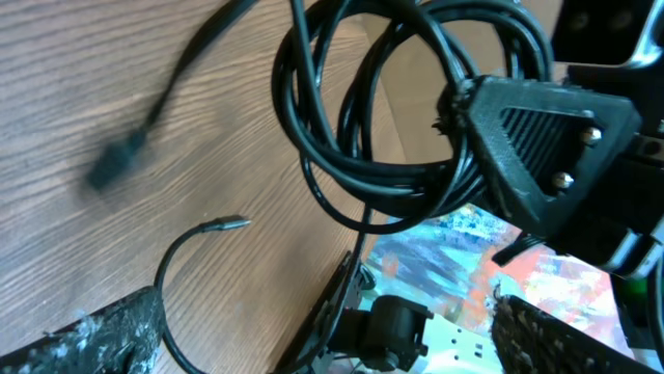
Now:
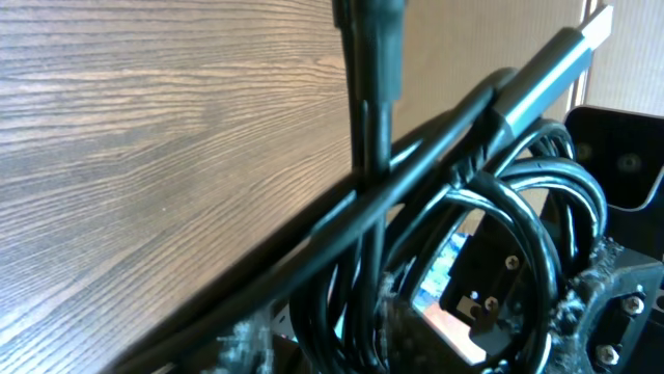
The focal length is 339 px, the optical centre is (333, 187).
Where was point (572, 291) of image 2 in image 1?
moved
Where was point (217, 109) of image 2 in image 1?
[227, 110]
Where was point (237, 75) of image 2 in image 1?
[237, 72]
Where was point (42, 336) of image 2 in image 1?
hidden
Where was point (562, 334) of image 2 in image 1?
moved
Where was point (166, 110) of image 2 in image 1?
[181, 122]
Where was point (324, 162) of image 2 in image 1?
hidden
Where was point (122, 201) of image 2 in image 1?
[166, 215]
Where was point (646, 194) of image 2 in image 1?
moved
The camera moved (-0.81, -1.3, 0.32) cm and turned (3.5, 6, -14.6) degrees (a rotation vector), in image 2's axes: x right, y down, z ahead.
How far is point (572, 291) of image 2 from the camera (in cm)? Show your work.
Same point in image 1: it moved, so can't triangulate
Depth ~ 10.1 cm
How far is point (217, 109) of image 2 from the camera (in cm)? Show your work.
Same point in image 1: (227, 110)
Lens distortion: small
Corrected for the turn = (227, 110) rotated by (-3.5, -6, 14.6) degrees = (210, 100)
Parallax in y = 100 - 109 = -9 px, too small to triangulate
Depth ~ 41.2 cm
